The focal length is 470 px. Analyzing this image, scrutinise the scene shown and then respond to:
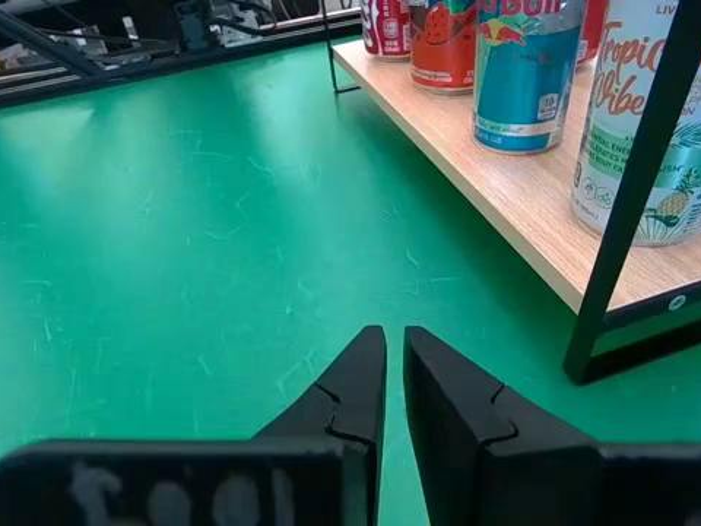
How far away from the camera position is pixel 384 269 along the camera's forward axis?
0.907ft

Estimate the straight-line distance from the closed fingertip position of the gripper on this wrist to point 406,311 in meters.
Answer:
0.141

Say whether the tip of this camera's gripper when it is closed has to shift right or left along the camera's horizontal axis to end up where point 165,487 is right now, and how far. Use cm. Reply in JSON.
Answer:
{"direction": "left", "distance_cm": 2.3}

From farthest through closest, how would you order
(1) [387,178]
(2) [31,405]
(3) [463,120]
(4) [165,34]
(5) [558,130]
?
(4) [165,34] → (1) [387,178] → (3) [463,120] → (5) [558,130] → (2) [31,405]

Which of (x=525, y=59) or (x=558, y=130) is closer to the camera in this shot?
(x=525, y=59)

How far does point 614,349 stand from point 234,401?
0.561ft

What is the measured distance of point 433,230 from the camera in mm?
301

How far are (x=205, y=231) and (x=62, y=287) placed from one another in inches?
3.78

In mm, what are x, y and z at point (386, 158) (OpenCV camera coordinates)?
(29, -83, 379)

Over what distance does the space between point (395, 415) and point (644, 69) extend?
0.502 feet

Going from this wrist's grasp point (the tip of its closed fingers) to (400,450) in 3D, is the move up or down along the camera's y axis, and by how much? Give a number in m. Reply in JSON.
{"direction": "down", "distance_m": 0.057}

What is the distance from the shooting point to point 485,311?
0.797 feet

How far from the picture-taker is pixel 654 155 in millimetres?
132

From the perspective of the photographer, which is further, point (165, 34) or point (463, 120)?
point (165, 34)

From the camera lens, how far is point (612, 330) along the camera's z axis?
0.187 meters

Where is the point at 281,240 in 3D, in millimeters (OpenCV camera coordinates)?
(-46, -15, 311)

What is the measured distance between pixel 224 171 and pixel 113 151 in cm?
14.1

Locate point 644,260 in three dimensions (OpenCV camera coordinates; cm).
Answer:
(12.3, -0.1, 19.6)

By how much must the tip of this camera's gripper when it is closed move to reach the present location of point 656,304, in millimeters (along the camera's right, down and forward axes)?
(110, -3, 75)

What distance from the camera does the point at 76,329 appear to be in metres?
0.267

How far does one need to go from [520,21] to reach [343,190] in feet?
0.537

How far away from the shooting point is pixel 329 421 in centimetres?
6.3

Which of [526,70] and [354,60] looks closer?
[526,70]

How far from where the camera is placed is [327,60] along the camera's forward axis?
0.587 metres

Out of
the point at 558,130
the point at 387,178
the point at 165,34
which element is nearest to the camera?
the point at 558,130

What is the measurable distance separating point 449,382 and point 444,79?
0.307 metres

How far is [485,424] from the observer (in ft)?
0.204
